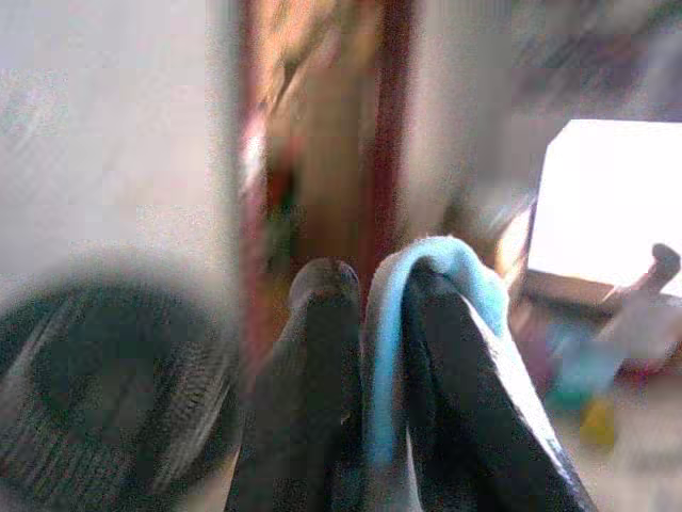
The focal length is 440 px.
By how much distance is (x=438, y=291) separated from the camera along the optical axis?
75mm

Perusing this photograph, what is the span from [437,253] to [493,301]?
22 millimetres

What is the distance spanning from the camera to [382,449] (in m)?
0.07

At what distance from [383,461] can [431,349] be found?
2.0 cm

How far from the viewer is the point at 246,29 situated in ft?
3.01

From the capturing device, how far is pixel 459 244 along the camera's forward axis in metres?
0.10

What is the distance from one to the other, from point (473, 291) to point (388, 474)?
0.134 ft

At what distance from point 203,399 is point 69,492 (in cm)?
15.8

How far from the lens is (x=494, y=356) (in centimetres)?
6.3

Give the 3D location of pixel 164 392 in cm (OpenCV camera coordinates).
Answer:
(-21.0, 15.6, 50.1)

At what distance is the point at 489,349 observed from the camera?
6.4 cm

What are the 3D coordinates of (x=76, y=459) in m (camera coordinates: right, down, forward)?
(-0.292, 0.218, 0.466)

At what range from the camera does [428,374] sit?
0.07 metres

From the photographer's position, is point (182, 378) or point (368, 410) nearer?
point (368, 410)

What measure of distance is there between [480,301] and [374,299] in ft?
0.09

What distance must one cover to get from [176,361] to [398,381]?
19.65 inches

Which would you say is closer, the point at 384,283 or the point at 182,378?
the point at 384,283

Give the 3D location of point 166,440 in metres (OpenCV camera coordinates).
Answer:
(-0.201, 0.204, 0.484)

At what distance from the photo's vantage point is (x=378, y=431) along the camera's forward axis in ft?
0.23

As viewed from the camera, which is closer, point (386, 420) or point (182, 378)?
point (386, 420)

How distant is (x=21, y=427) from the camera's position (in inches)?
17.80
